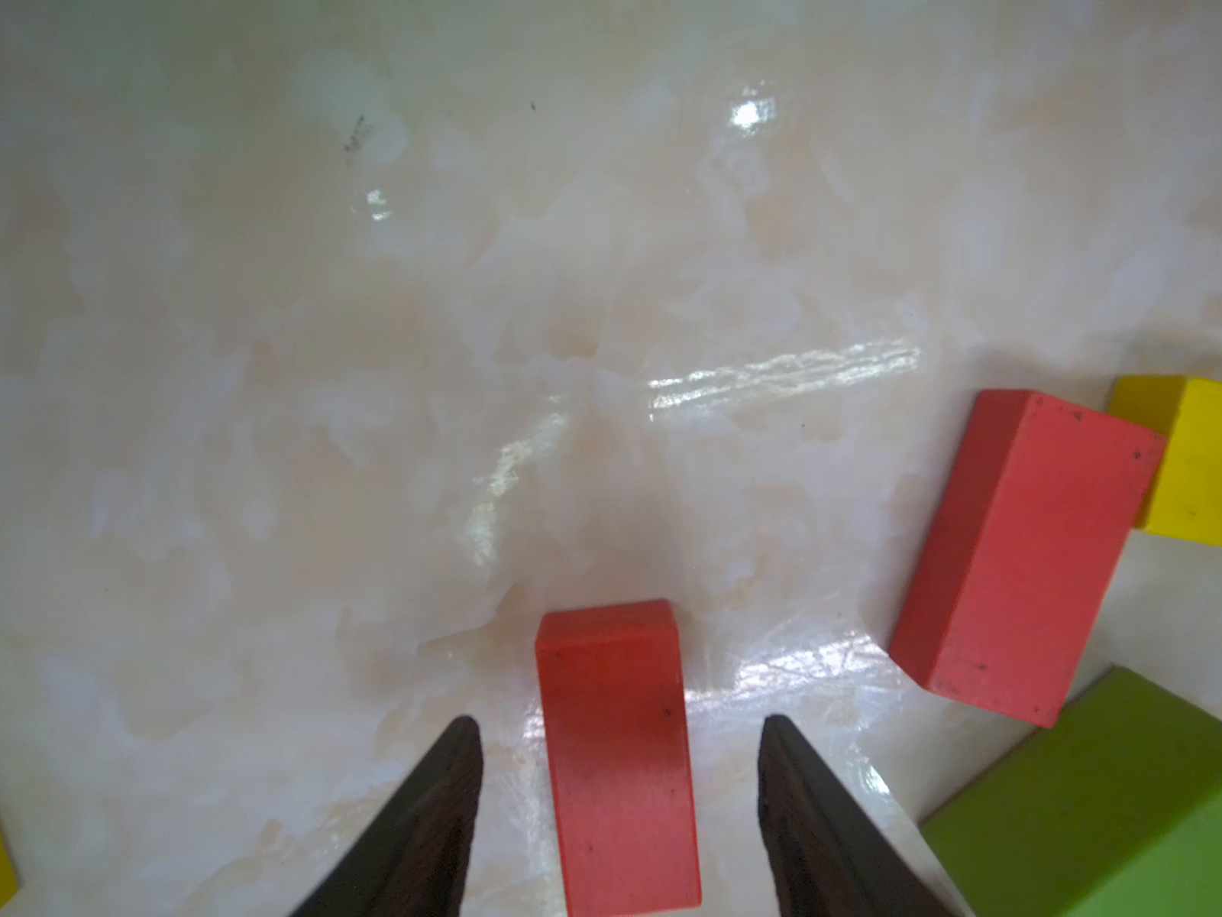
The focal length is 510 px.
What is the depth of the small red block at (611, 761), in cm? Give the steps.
Actual span ≈ 2.9 cm
Opposite edges: (549, 768), (690, 753)
Apparent span = sqrt((690 - 549)^2 + (768 - 753)^2) = 142 px
Depth = focal length * actual span / apparent span = 510 * 2.9 / 142 = 10.4 cm
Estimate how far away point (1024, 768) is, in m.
0.118
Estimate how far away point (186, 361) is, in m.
0.110
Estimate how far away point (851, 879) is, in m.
0.061
